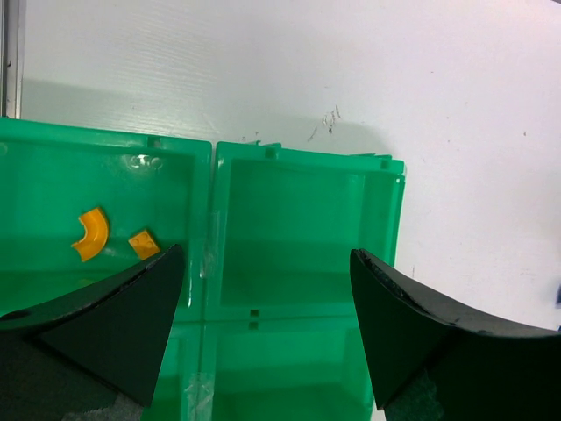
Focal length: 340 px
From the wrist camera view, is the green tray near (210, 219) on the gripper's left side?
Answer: Yes
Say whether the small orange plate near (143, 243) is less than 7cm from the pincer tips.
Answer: No
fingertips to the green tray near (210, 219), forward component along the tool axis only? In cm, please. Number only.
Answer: 5.5
